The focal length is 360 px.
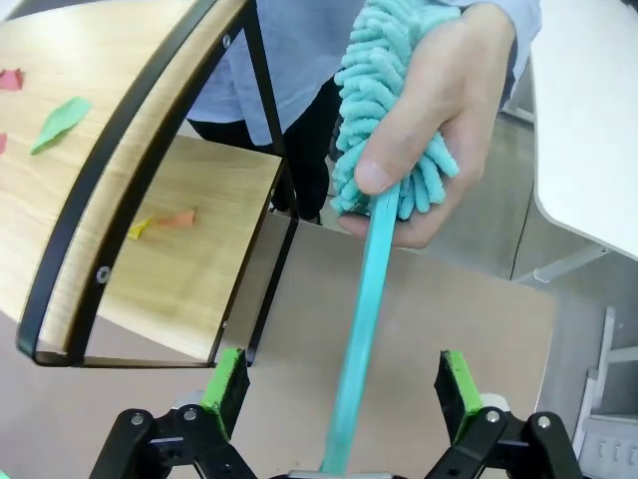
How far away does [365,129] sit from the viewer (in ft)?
0.539

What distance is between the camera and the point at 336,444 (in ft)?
0.483

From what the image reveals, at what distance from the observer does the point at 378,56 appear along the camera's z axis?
0.530 ft

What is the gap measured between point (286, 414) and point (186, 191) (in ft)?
0.954

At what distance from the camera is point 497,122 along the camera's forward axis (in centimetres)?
150.8

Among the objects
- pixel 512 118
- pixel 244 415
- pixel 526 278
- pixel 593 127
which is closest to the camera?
pixel 244 415

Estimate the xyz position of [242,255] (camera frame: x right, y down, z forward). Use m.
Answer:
(-0.065, 0.008, 0.307)

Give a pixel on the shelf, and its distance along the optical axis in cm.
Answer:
[131, 150], 13.2 cm

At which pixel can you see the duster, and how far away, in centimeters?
[384,81], 16.6 centimeters

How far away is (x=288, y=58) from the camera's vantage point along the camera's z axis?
406mm

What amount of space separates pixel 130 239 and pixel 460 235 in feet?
4.162

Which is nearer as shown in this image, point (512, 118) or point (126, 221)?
point (126, 221)

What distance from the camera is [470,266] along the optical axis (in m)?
1.304

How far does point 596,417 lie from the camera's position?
1.016 metres

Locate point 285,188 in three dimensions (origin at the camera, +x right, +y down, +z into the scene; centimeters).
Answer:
(-3.6, -6.6, 40.0)

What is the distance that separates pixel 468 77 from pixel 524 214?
1469 mm

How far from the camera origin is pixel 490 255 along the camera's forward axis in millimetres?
1315

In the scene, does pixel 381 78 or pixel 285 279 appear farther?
pixel 285 279

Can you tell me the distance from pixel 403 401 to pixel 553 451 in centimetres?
37.8
